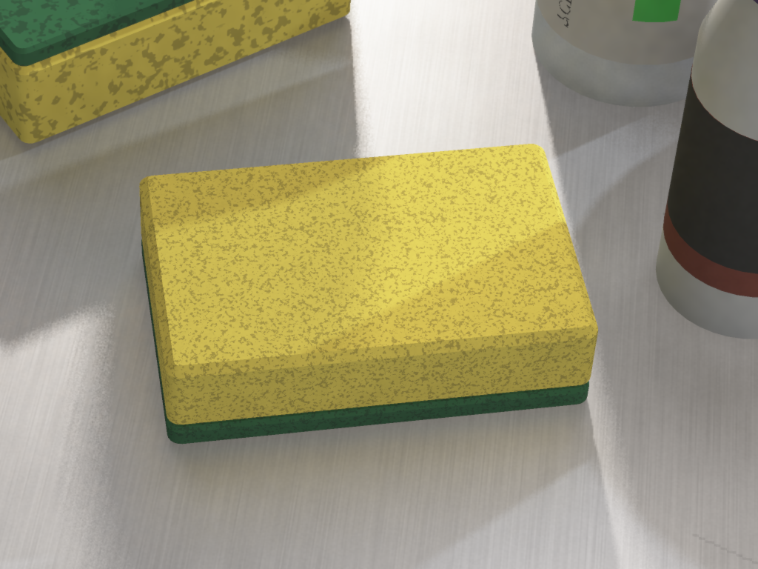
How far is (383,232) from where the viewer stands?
0.581m

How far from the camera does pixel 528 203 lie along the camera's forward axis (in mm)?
589

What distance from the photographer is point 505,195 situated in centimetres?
59.1

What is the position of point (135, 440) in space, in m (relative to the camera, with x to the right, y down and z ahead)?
(-0.056, 0.036, 0.568)

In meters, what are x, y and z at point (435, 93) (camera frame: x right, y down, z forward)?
(0.015, -0.051, 0.653)

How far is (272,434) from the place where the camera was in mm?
569

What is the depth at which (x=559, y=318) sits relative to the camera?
0.564 metres

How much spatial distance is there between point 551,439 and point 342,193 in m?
0.078

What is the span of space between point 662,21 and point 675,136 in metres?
0.032

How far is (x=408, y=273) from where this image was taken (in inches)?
22.51

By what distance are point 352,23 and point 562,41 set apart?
0.199 feet

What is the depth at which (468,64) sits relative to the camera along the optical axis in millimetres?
662

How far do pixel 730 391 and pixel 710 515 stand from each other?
0.126ft

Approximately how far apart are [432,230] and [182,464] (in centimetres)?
8.1

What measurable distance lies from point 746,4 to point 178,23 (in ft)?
0.531

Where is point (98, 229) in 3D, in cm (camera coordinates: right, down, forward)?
(-7.0, -1.4, 61.4)

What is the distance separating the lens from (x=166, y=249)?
0.574m

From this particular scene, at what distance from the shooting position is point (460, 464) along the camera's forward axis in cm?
56.7
